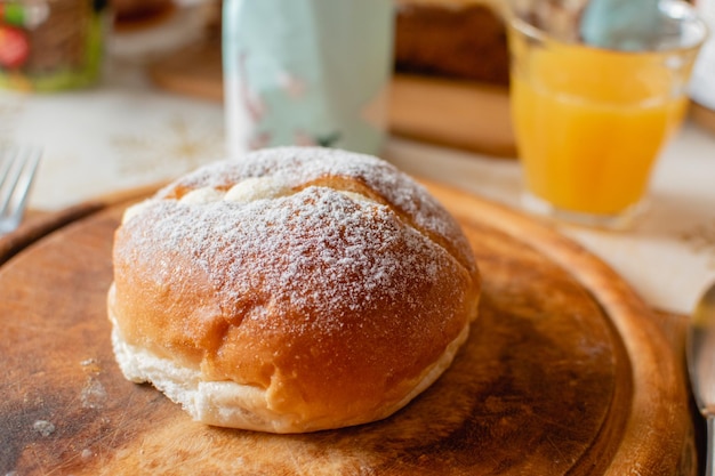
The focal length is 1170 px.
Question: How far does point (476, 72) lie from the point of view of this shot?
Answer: In camera coordinates, point (476, 72) has a depth of 24.7 in.

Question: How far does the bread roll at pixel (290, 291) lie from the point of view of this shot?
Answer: In camera coordinates, the bread roll at pixel (290, 291) has a depth of 14.1 in.

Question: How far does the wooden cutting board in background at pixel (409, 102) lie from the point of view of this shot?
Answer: In camera coordinates, the wooden cutting board in background at pixel (409, 102) has a depth of 23.7 in.

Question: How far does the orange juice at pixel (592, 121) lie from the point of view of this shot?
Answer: In camera coordinates, the orange juice at pixel (592, 121) has a depth of 19.0 in.

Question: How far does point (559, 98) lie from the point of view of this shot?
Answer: In camera coordinates, point (559, 98) has a depth of 19.2 in.

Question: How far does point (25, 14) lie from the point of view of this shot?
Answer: In camera coordinates, point (25, 14) has a depth of 21.9 in.

